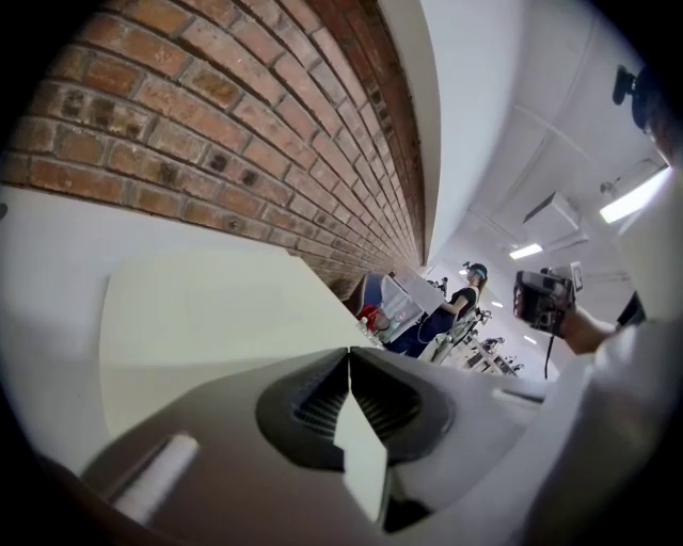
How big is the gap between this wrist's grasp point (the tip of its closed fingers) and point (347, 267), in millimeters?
890

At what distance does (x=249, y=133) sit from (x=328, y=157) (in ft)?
0.737

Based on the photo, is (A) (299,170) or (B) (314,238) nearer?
(A) (299,170)

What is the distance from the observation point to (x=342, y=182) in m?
0.504

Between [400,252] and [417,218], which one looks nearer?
[417,218]

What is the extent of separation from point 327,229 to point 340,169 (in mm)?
235

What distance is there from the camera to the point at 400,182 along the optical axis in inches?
29.20

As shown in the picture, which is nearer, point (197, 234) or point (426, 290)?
point (197, 234)

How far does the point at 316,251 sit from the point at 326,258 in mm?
101

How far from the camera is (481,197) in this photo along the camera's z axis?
2.387 metres

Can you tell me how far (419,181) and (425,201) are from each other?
0.777ft

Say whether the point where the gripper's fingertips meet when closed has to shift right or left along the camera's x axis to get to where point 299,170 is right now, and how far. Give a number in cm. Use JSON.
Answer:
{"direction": "left", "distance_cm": 12.5}

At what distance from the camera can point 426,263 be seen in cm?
387.7

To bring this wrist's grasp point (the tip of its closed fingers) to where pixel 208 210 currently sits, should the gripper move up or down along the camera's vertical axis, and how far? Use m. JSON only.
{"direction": "up", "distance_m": 0.189}

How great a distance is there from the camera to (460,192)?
125.7cm

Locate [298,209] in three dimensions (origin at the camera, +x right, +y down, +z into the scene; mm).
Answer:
(-139, -189, 462)

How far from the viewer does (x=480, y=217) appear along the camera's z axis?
2714 mm

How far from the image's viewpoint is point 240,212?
34.3 centimetres

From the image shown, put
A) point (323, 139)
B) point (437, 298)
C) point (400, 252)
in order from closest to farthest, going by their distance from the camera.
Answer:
point (323, 139), point (437, 298), point (400, 252)

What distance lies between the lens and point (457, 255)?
4.086m

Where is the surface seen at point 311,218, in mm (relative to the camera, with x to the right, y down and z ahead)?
(-111, -181, 523)

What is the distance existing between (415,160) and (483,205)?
315.2 cm

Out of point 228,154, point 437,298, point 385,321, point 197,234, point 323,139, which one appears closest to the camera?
point 228,154

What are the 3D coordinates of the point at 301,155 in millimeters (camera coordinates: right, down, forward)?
(-107, -294, 346)

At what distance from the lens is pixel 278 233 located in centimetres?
46.9

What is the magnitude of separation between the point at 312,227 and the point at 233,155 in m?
0.342

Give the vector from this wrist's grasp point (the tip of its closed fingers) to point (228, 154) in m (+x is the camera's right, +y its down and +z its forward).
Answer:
(-0.238, -0.288, 0.127)
